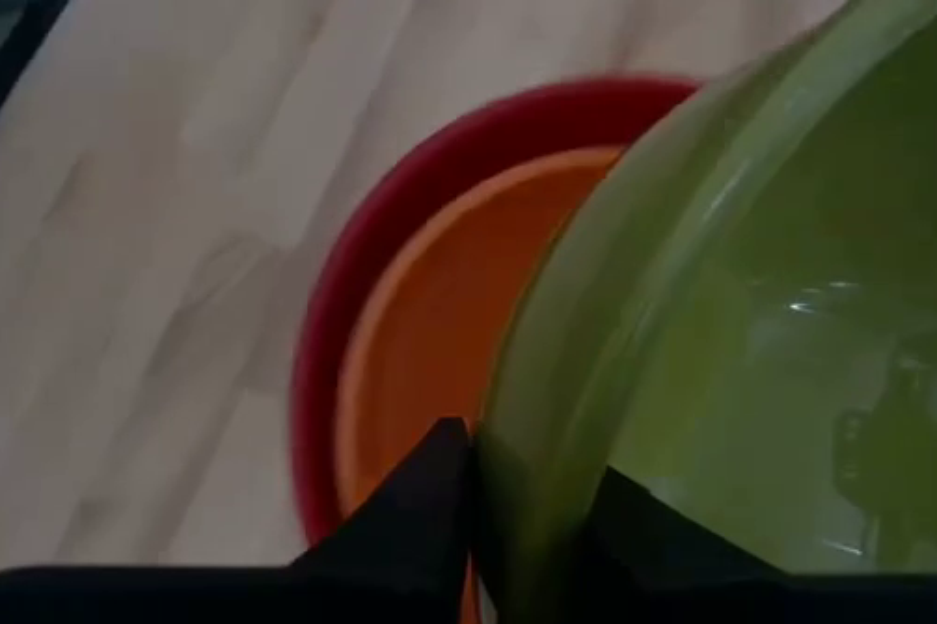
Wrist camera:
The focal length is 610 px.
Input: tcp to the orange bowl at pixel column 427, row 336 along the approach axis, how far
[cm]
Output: 12.2 cm.
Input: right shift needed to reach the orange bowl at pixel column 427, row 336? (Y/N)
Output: N.
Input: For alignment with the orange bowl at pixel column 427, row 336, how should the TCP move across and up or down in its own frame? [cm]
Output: Left: 1.2 cm and down: 2.5 cm.
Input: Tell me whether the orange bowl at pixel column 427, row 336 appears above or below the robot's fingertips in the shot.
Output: Above.
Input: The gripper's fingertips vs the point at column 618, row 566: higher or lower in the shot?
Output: Higher.
